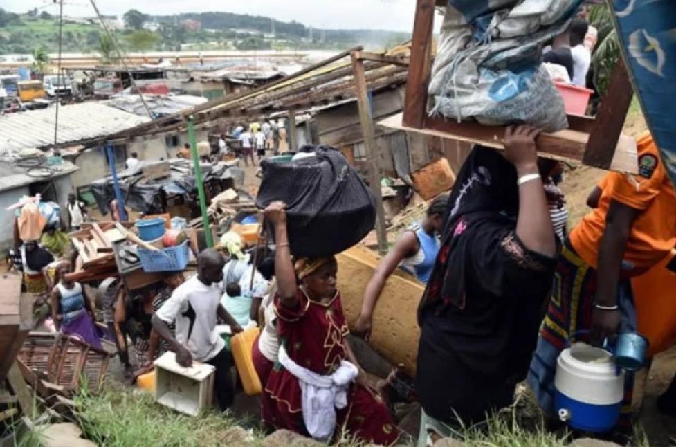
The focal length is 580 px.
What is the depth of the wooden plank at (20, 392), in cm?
275.2
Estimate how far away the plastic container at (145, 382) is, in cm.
502.7
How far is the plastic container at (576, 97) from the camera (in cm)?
231.1
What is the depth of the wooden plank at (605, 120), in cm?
181.6
